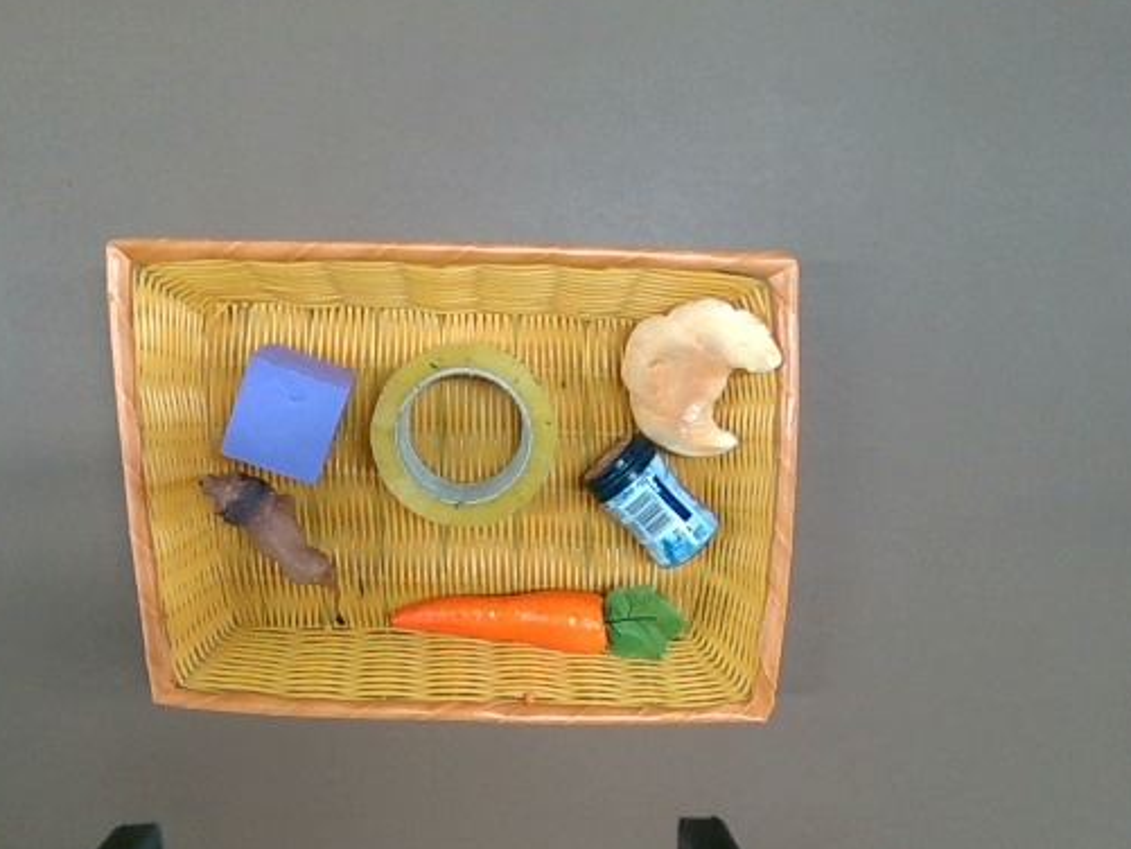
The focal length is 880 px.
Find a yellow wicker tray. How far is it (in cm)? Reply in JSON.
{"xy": [238, 637], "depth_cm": 58.8}
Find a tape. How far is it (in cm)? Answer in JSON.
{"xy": [439, 500], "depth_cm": 53.5}
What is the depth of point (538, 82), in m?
0.533
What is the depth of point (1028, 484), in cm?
58.2
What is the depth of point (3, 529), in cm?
59.4
